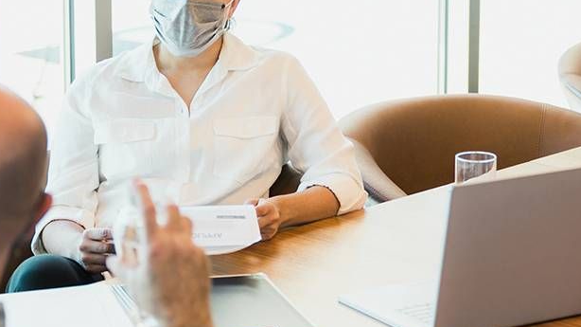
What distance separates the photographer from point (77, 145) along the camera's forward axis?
295 centimetres

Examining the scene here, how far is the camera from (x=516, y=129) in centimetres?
364

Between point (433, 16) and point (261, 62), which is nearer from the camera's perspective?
point (261, 62)

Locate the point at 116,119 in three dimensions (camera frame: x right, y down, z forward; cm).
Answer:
(-35, -9, 294)

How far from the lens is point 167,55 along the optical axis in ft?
9.88

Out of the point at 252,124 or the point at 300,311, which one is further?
the point at 252,124

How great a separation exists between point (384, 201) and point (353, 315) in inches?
33.0

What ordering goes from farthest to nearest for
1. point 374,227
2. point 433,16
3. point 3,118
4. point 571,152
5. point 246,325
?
1. point 433,16
2. point 571,152
3. point 374,227
4. point 246,325
5. point 3,118

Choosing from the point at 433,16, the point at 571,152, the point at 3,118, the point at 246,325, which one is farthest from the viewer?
the point at 433,16

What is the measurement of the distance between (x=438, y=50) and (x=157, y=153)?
216 cm

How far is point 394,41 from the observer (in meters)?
4.86

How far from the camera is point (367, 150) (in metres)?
3.41

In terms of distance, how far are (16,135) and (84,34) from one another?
244 centimetres

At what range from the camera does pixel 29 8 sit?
12.6ft

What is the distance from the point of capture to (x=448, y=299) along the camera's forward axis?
83.5 inches

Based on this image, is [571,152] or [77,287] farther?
[571,152]

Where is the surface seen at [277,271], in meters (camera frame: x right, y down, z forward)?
(-0.02, 0.19, 2.47)

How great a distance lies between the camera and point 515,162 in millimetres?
3657

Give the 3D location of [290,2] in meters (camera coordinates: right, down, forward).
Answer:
(0.00, -0.51, 4.52)

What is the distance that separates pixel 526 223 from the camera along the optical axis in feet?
6.91

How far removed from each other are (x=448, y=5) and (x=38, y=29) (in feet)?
5.27

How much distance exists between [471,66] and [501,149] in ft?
4.22

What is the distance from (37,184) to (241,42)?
1.56 metres
